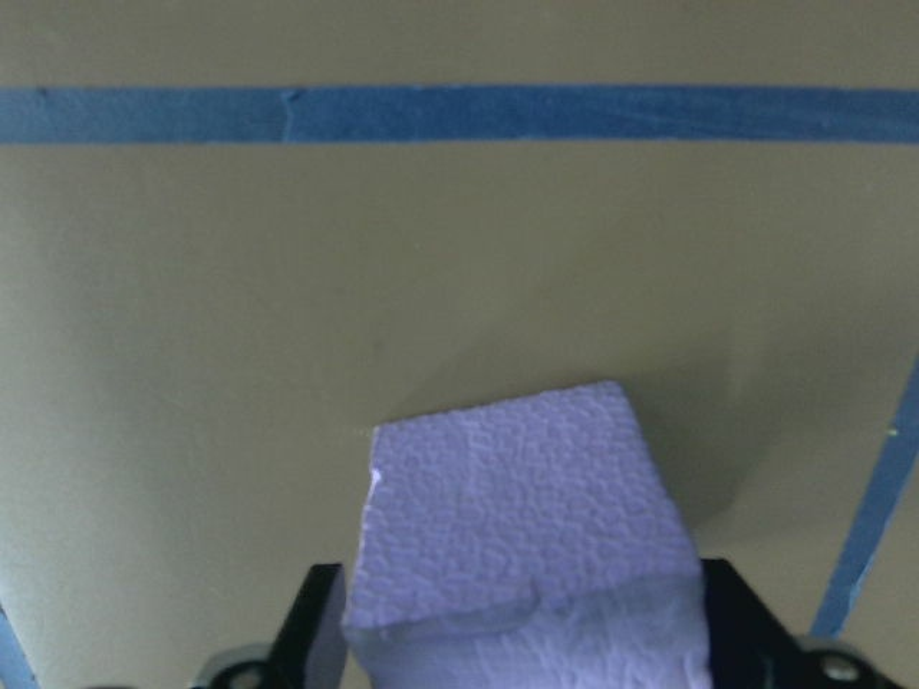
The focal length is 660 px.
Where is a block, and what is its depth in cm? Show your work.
Pixel: (523, 531)
Endpoints: (361, 535), (688, 535)
Size in the image = 688 - 361 = 327 px
Physical size: about 6.3 cm
Distance = focal length * physical size / size in the image = 660 * 6.3 / 327 = 12.7 cm
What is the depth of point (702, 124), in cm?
12.7
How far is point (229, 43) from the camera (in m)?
0.117
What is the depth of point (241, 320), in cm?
14.3
